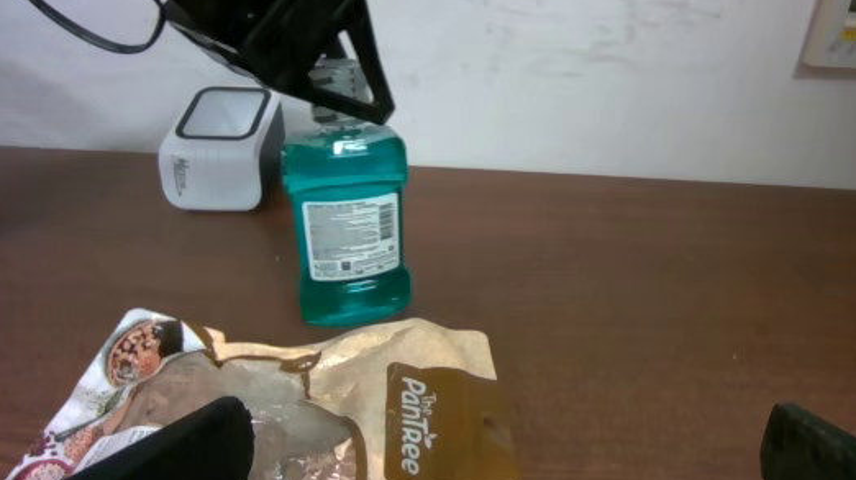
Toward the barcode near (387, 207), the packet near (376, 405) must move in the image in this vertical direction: up.
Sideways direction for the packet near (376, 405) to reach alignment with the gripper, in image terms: right.
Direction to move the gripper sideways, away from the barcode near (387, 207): right.
